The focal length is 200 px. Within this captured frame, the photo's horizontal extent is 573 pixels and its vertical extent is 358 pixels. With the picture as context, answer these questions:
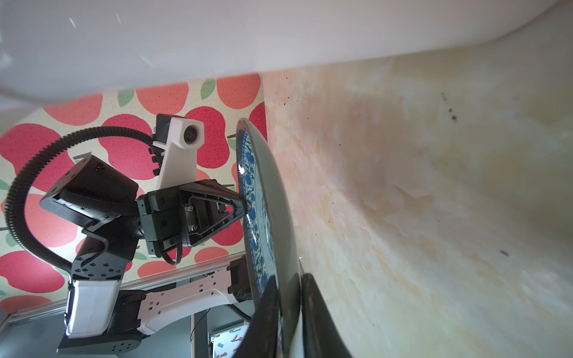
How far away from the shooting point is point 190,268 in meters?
0.804

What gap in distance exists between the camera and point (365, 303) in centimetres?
19.0

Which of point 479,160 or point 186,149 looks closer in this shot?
point 479,160

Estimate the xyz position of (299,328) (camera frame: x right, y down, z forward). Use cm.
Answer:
(0.4, 6.0, 8.1)

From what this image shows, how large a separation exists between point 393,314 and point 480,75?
155mm

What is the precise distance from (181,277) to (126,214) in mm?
675

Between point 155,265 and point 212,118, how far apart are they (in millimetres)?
572

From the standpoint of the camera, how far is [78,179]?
0.216 metres

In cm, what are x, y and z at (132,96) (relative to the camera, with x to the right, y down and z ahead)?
(-41.3, -18.3, 52.4)

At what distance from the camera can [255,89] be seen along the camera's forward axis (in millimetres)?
607

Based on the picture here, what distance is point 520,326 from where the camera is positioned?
78 millimetres

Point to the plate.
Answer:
(263, 200)

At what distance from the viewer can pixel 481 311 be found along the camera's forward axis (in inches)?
3.56

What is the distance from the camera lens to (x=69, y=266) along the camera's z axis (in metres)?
0.271

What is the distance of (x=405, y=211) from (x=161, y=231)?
0.751 ft

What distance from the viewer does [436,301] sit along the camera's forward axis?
0.370ft

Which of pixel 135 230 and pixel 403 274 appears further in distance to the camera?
pixel 135 230

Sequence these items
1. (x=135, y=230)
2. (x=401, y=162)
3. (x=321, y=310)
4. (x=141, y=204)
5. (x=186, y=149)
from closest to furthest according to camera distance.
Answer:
1. (x=321, y=310)
2. (x=401, y=162)
3. (x=141, y=204)
4. (x=186, y=149)
5. (x=135, y=230)
